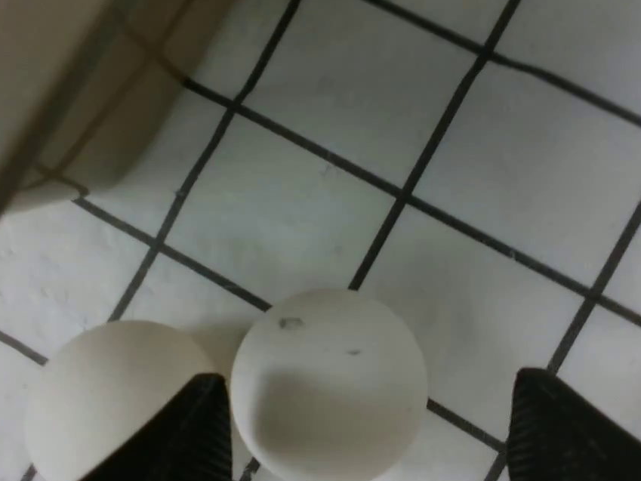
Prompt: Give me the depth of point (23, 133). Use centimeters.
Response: 8.1

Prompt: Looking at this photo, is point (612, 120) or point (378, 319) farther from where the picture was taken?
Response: point (612, 120)

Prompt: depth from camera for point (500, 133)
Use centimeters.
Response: 15.9

